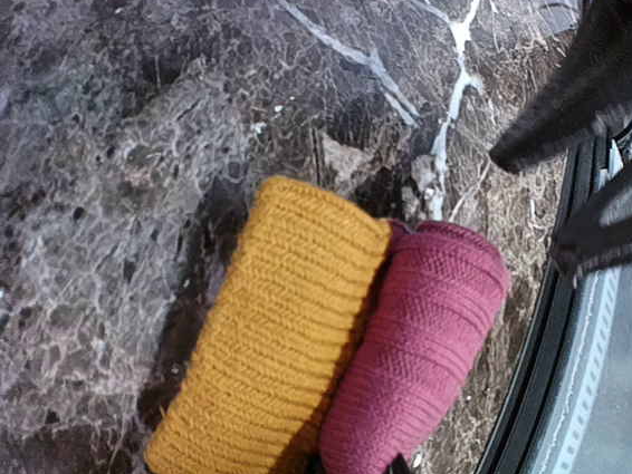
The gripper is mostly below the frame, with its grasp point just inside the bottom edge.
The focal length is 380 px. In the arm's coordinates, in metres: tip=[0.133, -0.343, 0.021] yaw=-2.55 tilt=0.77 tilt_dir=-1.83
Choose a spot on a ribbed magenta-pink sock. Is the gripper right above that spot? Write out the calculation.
Ribbed magenta-pink sock: at (444, 284)
Going straight down, the gripper lands at: (325, 445)
Offset right in the picture ≈ 0.013 m
Offset up in the picture ≈ 0.047 m
Picture right, in the arm's axes = (cos(yaw), sin(yaw)) = (cos(-2.55), sin(-2.55)) = (-0.830, -0.558)
Picture up, in the arm's axes = (-sin(yaw), cos(yaw)) = (0.558, -0.830)
Move = offset right × picture right + offset up × picture up = 0.013 × (-0.830, -0.558) + 0.047 × (0.558, -0.830) = (0.015, -0.046) m
Target = tip + move = (0.133, -0.343) + (0.015, -0.046) = (0.148, -0.389) m
Distance to move = √(0.015² + (-0.046)²) = 0.048 m
Lined up (within 0.02 m)? 0.048 ≥ 0.02, so no
